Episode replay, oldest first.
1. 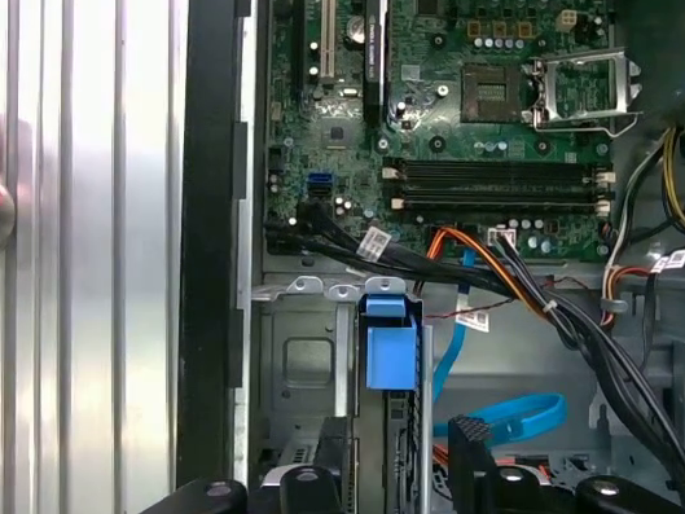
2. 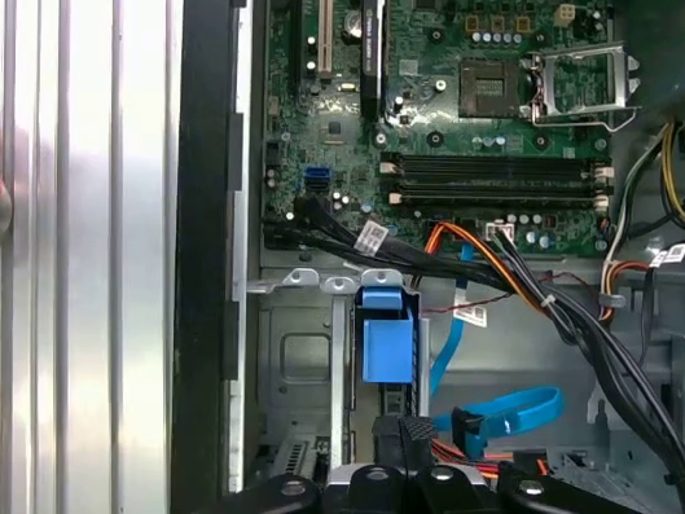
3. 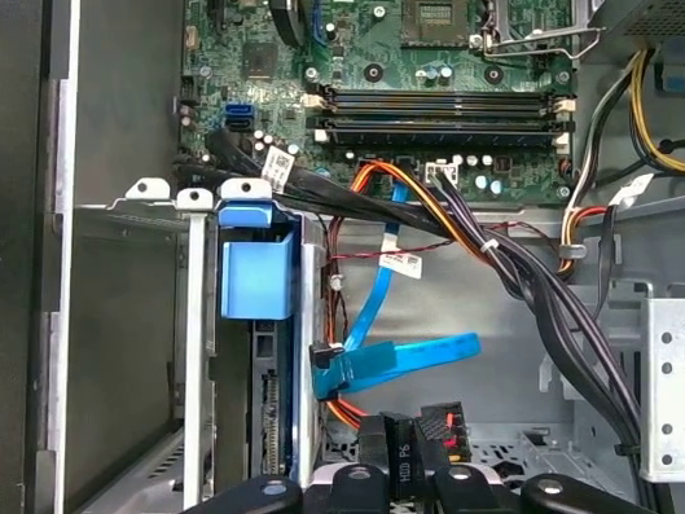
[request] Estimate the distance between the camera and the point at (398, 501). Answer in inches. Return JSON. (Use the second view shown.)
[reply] {"answer_in": 4.2}
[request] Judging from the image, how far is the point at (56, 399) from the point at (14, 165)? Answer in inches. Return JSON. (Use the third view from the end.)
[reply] {"answer_in": 6.9}
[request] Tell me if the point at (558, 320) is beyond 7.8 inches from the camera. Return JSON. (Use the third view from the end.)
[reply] {"answer": true}
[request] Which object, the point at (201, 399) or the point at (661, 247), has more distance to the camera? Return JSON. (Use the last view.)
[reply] {"answer": "point at (661, 247)"}
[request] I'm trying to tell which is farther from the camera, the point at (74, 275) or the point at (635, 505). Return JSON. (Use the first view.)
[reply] {"answer": "point at (74, 275)"}
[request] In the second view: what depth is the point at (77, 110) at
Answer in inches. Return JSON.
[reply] {"answer_in": 15.2}
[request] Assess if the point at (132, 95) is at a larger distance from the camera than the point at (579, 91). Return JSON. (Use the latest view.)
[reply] {"answer": false}
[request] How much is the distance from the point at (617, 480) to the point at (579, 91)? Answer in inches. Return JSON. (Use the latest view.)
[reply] {"answer_in": 9.1}
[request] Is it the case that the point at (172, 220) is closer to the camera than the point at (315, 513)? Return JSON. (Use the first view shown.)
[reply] {"answer": false}
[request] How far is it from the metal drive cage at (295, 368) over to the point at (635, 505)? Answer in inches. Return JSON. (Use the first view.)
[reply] {"answer_in": 11.5}
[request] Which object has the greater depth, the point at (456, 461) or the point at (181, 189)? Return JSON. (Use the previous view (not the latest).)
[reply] {"answer": "point at (456, 461)"}
